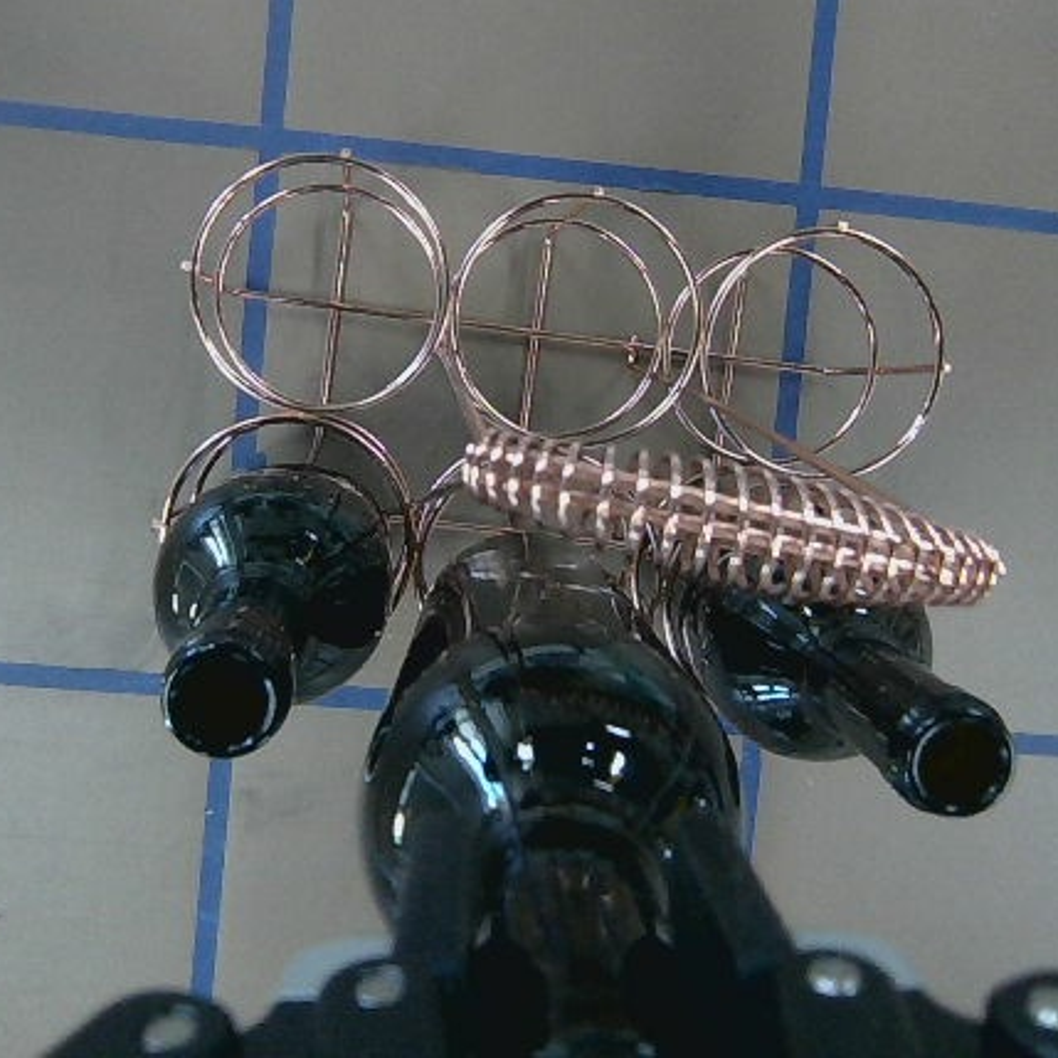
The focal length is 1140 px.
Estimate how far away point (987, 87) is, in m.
0.509
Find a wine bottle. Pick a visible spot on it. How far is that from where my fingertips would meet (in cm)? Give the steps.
Where the fingertips would meet: at (572, 886), depth ≈ 16.0 cm
Wine bottle: at (274, 570), depth ≈ 30.7 cm
Forward = object depth − fingertip depth = 30.7 − 16.0 = 14.7 cm
Right of the fingertips ≈ -7.0 cm
Down from the fingertips ≈ -3.0 cm
Total distance = √(forward² + right² + down²) = √(14.7² + (-7.0)² + (-3.0)²) = 16.6 cm
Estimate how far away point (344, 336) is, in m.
0.495
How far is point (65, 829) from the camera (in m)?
0.501
